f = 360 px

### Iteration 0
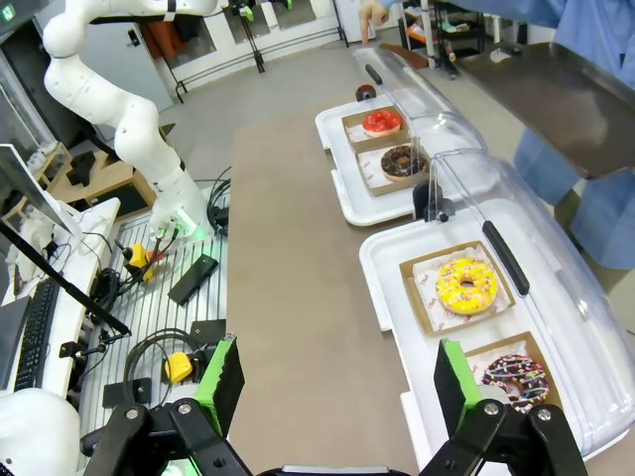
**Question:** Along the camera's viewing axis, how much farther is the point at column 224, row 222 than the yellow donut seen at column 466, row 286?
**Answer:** The point at column 224, row 222 sits 49.1 centimeters further back.

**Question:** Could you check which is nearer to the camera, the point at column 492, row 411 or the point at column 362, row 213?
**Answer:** The closer one is the point at column 492, row 411.


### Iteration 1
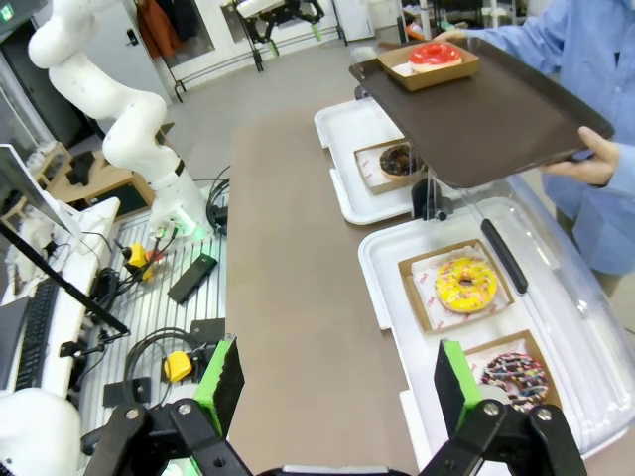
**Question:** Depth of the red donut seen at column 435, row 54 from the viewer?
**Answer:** It's 52.2 centimeters away.

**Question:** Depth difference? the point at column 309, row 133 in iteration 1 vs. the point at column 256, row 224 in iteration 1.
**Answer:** Estimated 17.8 centimeters.

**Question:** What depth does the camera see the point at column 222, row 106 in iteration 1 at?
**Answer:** The depth is 331.7 centimeters.


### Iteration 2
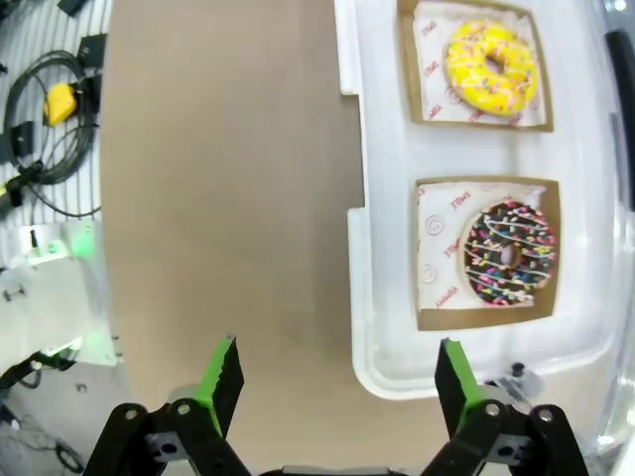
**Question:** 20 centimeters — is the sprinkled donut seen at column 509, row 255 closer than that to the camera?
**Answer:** No

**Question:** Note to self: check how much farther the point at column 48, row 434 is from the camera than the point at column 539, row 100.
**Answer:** The point at column 48, row 434 is 119.5 centimeters farther back.

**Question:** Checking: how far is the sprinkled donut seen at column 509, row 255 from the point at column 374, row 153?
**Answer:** Looks like 15.0 centimeters.

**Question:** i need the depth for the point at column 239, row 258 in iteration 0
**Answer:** About 70.7 centimeters from the camera.


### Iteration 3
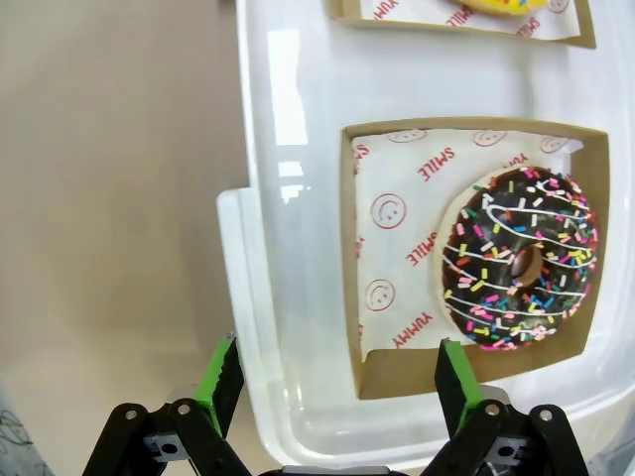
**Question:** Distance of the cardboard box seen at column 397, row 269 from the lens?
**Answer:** Its depth is about 18.5 centimeters.

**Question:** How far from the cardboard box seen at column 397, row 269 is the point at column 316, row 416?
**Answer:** Best guess: 10.3 centimeters.

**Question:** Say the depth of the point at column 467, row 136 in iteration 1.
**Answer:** It's 43.6 centimeters away.

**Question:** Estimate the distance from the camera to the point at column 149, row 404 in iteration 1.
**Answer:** About 68.8 centimeters from the camera.

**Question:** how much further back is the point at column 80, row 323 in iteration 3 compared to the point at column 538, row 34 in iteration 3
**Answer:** Something like 5.8 centimeters.

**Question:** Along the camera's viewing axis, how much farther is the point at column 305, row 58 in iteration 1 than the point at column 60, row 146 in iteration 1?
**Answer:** 94.6 centimeters more distance.

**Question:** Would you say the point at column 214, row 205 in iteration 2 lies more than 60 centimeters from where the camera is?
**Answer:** No

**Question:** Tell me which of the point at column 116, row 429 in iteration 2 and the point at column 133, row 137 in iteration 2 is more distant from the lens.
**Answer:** the point at column 133, row 137 in iteration 2

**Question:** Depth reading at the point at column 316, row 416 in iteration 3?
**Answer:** It's 20.3 centimeters away.

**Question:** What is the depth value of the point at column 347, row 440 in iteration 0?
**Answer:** The point at column 347, row 440 in iteration 0 sits about 43.9 centimeters away.

